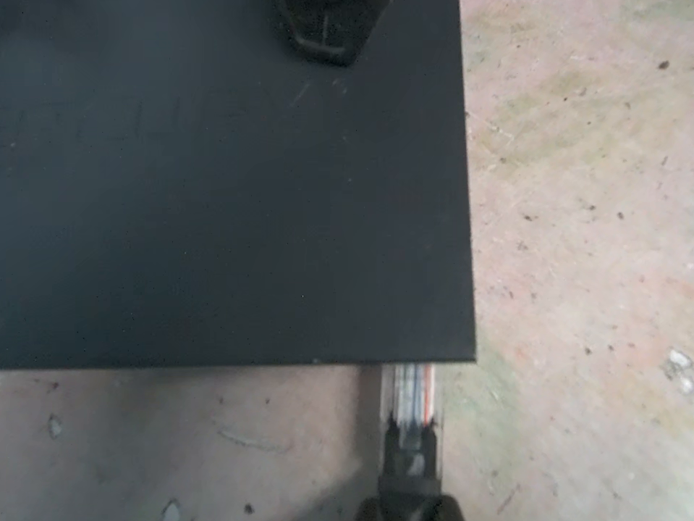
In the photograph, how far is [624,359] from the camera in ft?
0.323

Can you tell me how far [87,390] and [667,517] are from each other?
5.07 inches

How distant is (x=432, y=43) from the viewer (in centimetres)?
9.9

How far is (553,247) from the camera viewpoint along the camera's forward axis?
108 millimetres

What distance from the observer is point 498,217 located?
11.3 cm

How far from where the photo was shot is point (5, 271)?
11.1 centimetres

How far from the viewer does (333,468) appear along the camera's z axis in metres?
0.107

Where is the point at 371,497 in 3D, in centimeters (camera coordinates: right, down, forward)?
(0.6, 4.5, 10.3)

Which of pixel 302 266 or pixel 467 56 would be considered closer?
pixel 302 266

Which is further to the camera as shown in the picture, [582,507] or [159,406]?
[159,406]

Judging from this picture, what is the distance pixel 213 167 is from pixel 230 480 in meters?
0.063

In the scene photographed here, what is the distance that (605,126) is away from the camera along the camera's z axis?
112 mm

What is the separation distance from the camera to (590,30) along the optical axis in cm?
12.0

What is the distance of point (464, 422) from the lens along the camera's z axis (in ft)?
0.337

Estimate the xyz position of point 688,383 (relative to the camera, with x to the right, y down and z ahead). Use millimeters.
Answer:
(71, 24, 95)

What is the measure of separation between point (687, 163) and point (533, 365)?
2.30 inches

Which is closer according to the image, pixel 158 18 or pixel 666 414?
pixel 666 414

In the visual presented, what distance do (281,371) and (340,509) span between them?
0.098 feet

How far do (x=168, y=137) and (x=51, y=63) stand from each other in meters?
0.040

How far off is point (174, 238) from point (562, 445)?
0.292 feet

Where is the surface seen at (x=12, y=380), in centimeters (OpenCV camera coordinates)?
(-8.0, 2.6, 13.0)
